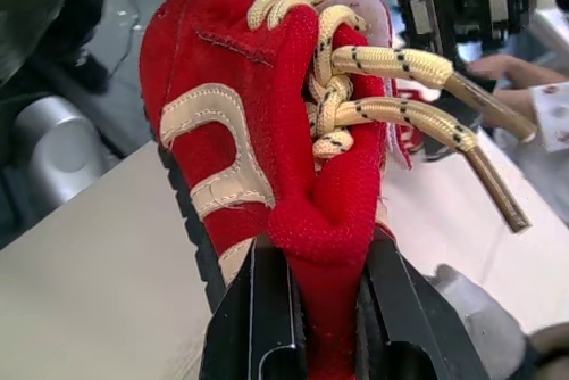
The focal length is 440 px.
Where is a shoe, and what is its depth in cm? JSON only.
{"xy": [278, 157], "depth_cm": 7.9}
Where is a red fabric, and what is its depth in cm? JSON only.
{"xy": [200, 42], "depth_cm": 11.7}
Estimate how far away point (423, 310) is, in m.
0.069
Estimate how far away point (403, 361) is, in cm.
6.3
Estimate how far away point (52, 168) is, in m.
0.499
